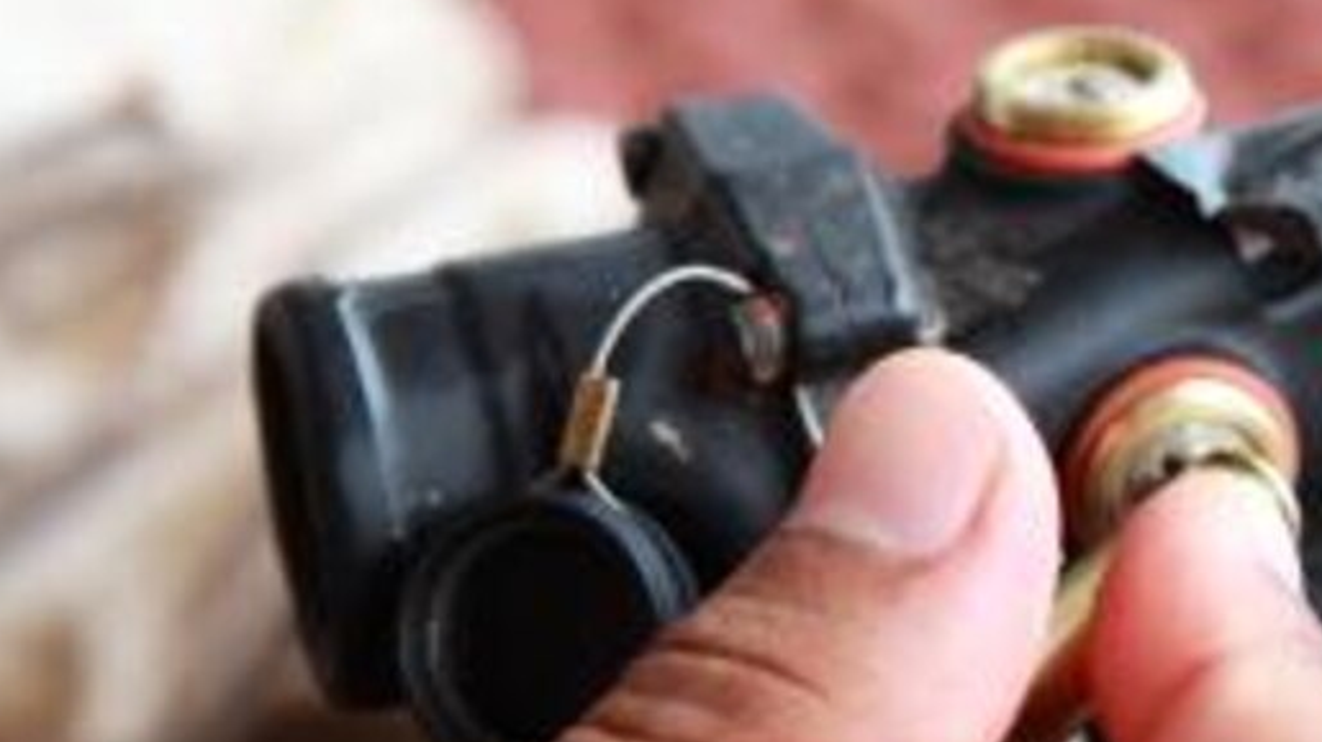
**How wide is the rubber lens cap, so I know how far to open the claw?**
2cm

**Let me check the distance from the rubber lens cap at x=532, y=620 to the thin wire at x=653, y=296.**
Around 2cm.

